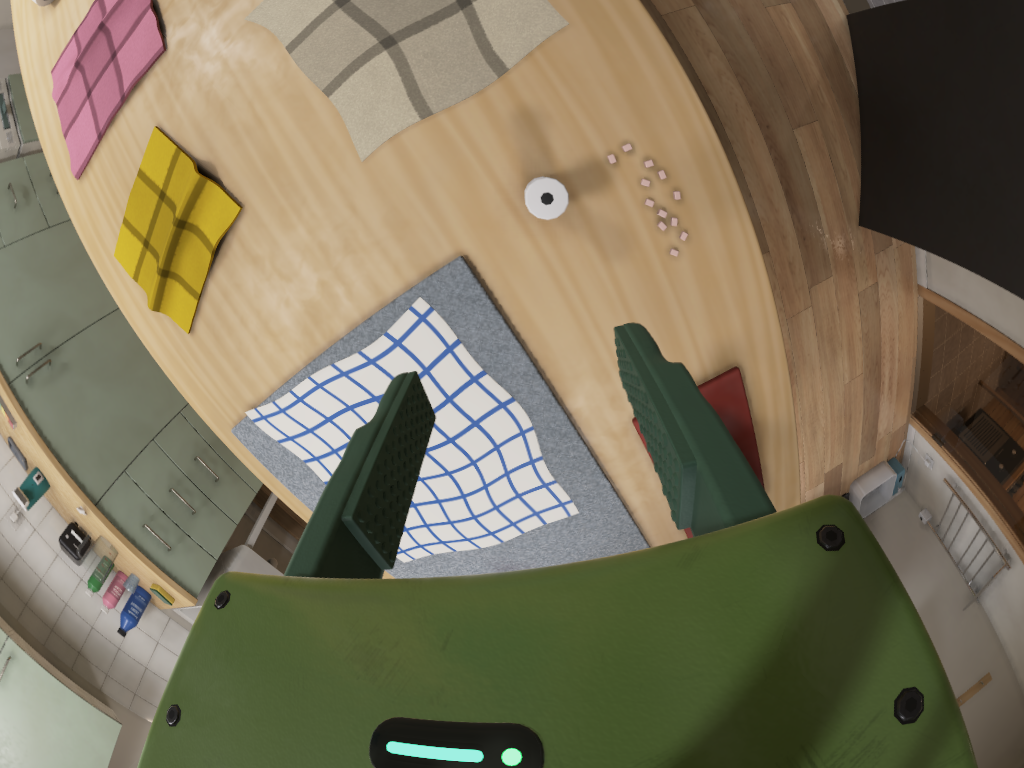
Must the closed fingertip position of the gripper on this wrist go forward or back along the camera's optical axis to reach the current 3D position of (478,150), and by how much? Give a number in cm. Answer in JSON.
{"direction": "forward", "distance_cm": 15.3}

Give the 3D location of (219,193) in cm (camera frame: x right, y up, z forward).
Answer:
(-30.9, 20.1, 30.0)

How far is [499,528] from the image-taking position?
1.733ft

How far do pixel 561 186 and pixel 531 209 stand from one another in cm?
2.8

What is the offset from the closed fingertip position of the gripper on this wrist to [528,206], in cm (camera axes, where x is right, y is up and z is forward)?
(0.9, 12.5, 12.4)

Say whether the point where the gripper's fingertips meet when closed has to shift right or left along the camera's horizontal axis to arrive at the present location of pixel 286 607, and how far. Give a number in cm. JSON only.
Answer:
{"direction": "left", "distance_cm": 3.8}

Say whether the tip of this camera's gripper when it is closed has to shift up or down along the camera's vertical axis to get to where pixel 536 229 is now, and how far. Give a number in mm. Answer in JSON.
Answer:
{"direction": "up", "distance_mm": 132}

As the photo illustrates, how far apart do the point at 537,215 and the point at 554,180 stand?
3.0 centimetres

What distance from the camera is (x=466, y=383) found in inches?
16.06

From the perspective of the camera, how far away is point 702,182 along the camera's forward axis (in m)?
0.30

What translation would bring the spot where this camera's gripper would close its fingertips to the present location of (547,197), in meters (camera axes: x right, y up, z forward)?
(0.023, 0.130, 0.119)

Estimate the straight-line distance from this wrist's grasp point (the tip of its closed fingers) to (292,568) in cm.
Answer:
10.3

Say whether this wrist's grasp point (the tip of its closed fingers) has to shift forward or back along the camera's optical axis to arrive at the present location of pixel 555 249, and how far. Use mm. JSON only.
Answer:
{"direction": "forward", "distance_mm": 198}

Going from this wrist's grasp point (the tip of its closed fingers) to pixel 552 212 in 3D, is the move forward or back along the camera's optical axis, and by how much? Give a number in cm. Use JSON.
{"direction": "forward", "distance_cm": 12.6}

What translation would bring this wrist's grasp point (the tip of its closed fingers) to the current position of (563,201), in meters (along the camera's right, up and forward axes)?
(0.035, 0.128, 0.121)

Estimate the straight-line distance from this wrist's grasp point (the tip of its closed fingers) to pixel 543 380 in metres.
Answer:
0.26

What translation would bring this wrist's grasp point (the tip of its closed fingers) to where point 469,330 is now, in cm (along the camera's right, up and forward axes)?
(-4.4, 4.6, 23.3)

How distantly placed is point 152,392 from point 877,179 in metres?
2.93

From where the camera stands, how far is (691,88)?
25.6 cm

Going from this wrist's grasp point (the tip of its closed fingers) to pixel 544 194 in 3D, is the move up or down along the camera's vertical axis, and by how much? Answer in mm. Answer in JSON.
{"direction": "up", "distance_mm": 132}
